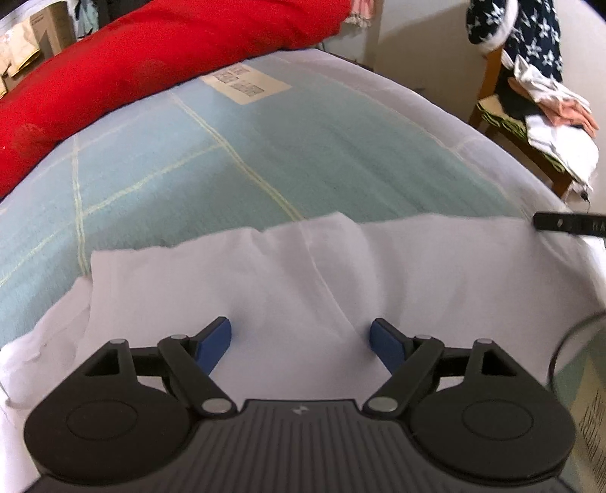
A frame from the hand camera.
How far away does the white garment seen at (288,273) sit from the point where this was shot in inches? A rough figure will do. Leave out the unit.
Answer: 7
how far is the surface at (411,275) from the white garment seen at (288,273) in real life
Give it in inches. A rough figure will do. Leave out the unit.
Answer: 3
From the camera, how far is the bed seen at (212,159) in inches? A rough figure will do. Leave out the unit.
Answer: 9
Depth check: is the red blanket seen at (125,72) in front of the surface at (431,357) from the camera's point of view?
Answer: No.
Please report how much more distance separates the camera from the surface at (169,171) than from the surface at (245,299). Give it in inches. A rough figure will do. Leave out the unit.
Answer: 3
